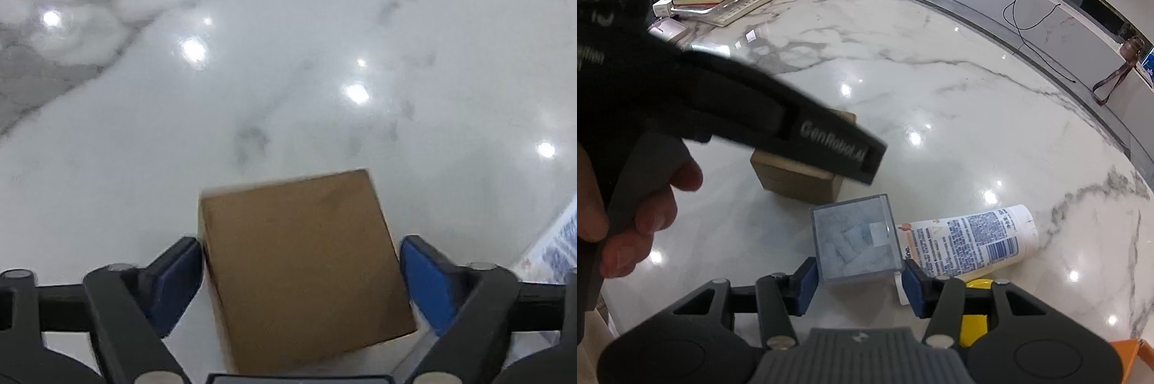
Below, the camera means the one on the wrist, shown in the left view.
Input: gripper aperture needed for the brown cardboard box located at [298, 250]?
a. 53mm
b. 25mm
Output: a.
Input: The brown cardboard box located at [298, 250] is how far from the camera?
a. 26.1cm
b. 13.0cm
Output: b.
